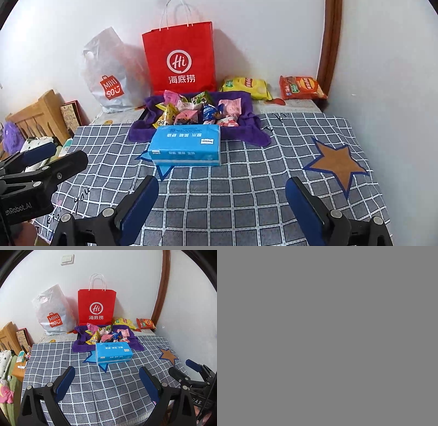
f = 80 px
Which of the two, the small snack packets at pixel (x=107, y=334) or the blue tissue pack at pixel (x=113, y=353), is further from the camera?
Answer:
small snack packets
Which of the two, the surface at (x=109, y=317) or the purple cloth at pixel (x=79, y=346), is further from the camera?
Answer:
surface at (x=109, y=317)
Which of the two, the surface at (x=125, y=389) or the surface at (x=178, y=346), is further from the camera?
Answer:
surface at (x=178, y=346)
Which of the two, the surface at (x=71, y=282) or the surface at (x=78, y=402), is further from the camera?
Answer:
surface at (x=71, y=282)
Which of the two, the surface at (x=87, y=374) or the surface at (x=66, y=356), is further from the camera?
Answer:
surface at (x=66, y=356)
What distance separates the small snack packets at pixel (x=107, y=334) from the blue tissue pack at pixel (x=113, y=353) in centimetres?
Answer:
14.1
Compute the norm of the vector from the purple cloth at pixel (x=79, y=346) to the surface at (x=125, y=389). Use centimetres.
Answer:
27.3
